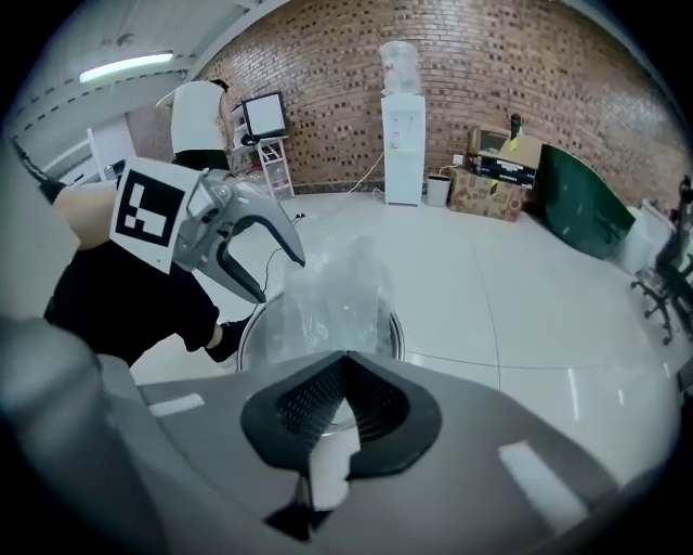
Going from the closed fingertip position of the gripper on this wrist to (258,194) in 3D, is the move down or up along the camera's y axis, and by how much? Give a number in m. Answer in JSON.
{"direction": "up", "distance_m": 0.133}

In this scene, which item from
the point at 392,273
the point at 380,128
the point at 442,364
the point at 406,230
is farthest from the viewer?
the point at 380,128

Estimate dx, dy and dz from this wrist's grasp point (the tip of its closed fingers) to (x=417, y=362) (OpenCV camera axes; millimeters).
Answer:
(215, 215, 321)

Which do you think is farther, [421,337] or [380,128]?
[380,128]

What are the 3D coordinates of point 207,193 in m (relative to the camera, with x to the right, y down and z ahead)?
(-0.119, -0.067, 0.106)

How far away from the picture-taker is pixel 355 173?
160.6cm

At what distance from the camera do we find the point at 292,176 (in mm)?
1848

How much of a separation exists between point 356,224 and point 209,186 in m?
1.046

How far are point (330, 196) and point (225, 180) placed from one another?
1751mm

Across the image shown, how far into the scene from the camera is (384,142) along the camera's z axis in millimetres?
998

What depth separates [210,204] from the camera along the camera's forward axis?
0.109 m

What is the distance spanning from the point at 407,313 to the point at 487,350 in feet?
0.989

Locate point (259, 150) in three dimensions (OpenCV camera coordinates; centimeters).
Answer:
(-88.0, -122.4, 129.1)

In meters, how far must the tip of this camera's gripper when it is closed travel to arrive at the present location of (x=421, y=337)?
0.478

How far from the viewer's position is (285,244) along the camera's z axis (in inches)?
7.22

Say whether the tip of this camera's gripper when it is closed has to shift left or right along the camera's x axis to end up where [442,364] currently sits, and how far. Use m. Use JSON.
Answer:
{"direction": "right", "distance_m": 0.289}

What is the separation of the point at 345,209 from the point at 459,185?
3.048ft

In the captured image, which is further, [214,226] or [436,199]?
[436,199]

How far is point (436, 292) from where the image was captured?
1.985ft

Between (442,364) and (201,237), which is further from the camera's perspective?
(442,364)

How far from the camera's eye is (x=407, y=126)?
86.8 cm

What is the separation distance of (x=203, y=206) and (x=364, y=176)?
1.802 m

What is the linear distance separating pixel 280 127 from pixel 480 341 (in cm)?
220.5

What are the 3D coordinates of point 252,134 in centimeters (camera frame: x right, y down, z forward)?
(-91.0, -132.4, 116.2)

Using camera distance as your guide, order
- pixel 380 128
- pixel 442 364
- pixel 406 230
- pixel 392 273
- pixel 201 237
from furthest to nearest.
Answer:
pixel 380 128
pixel 406 230
pixel 392 273
pixel 442 364
pixel 201 237

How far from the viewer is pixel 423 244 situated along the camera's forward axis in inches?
33.32

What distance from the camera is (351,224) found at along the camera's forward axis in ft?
3.662
